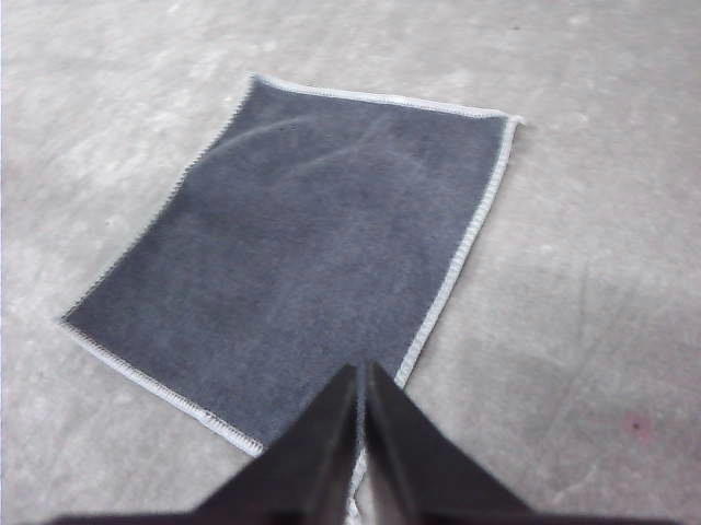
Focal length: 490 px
**Does the cloth at (297,240) fall at a range of less than 20 in from the camera?**
yes

**please estimate depth for point (158,84)
No need to be exact.**
Looks like 19 in.

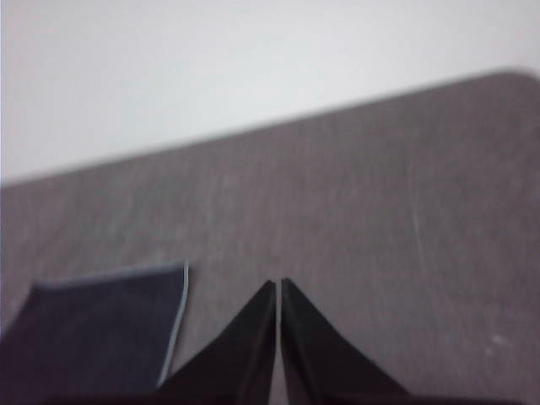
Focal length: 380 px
**Does the cloth at (94,324) fall at a range of less than 30 in from the camera?**
yes

**please estimate depth for the dark brown-grey table at (380,212)
No need to be exact.**
Looks like 19 in.

